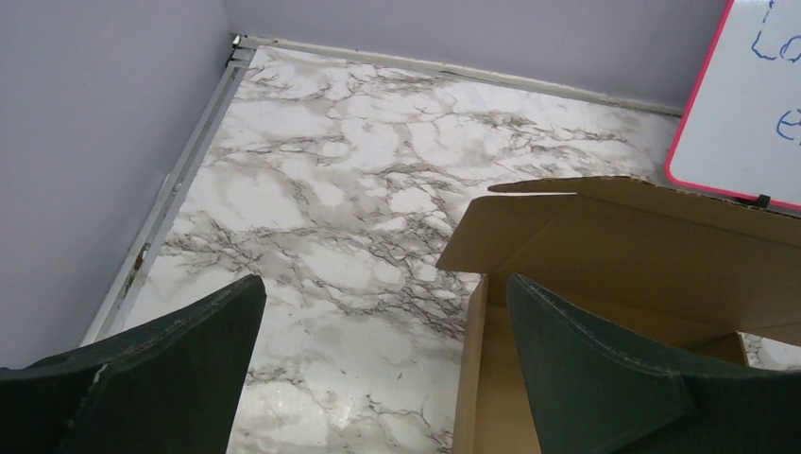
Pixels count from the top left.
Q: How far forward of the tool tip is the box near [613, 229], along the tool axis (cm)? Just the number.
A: 8.2
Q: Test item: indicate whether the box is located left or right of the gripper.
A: right
